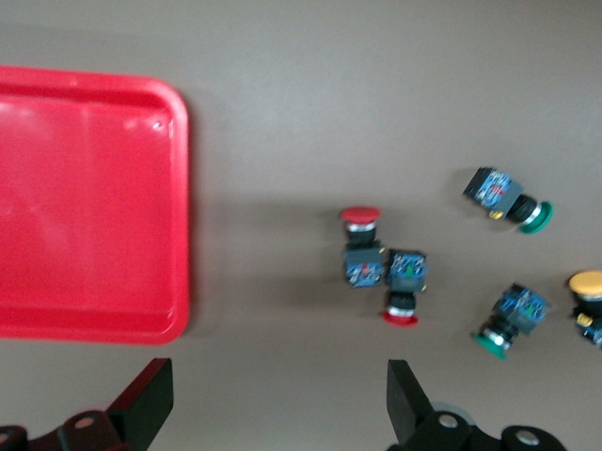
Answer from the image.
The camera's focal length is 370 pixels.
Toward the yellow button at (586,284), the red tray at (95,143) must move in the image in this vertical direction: down.
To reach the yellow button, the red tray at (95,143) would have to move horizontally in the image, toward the right.
